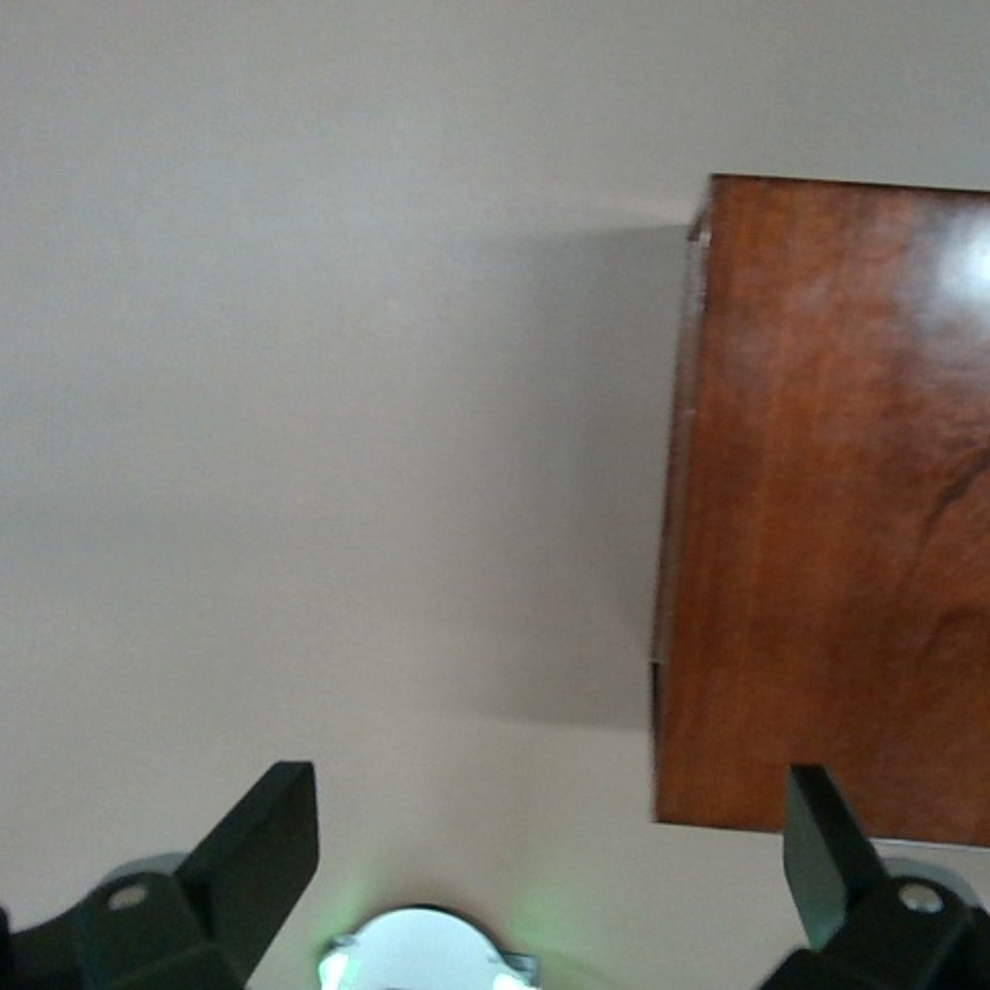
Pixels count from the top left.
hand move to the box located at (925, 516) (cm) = right: 17, up: 3 and forward: 24
